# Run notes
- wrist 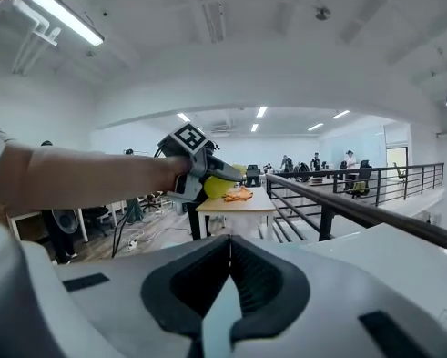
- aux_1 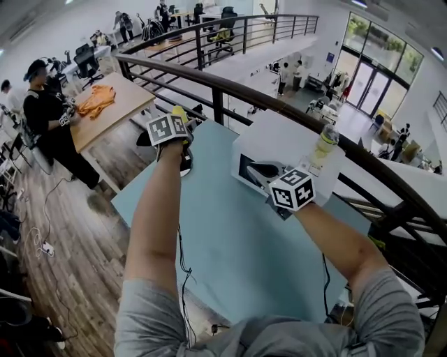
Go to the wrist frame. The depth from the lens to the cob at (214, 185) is 0.3 meters.
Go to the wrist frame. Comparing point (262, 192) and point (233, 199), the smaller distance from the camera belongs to point (233, 199).
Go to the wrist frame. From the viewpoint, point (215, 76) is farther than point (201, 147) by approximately 1.6 meters.
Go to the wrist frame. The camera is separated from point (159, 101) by 2.0 meters.
